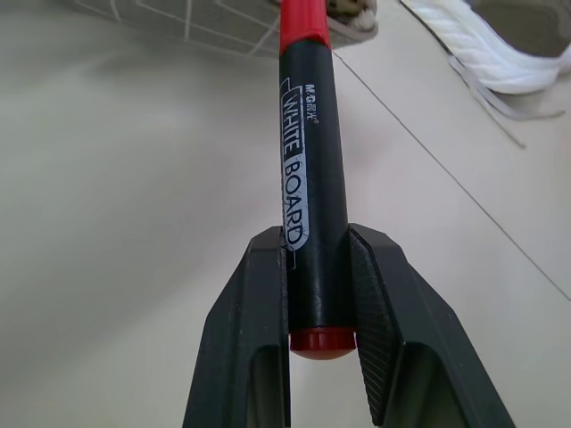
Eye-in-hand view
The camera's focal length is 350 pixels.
Who's farther from the camera here, the surface at (333,183) or the surface at (404,13)? Answer in a sentence.
Answer: Of the pair the surface at (333,183) and the surface at (404,13), the one farther out is the surface at (404,13).
Would the surface at (300,347) be more than 12 cm from the camera in this shot? Return a boolean.
Answer: false
Tell me the distance from the camera to the surface at (373,394). (Unit: cm) Answer in a sentence.
Answer: The surface at (373,394) appears at a camera distance of 6.9 cm.
What's the camera's distance to the surface at (317,131)? (Unit: cm) Answer in a sentence.
Answer: The camera depth at the surface at (317,131) is 9.8 cm.
Distance of the surface at (105,72) from the lens? (Unit: cm) Answer in a sentence.
Answer: Looking through the camera, the surface at (105,72) is about 19.8 cm away.
Next, the distance between the surface at (373,394) and the surface at (300,347). (Unit: cm) Answer in a sentence.
Answer: Going straight from the surface at (373,394) to the surface at (300,347) covers 1.8 cm.
How far back from the lens is the surface at (308,146)? (Unit: cm) Answer in a sentence.
Answer: The depth of the surface at (308,146) is 9.7 cm.
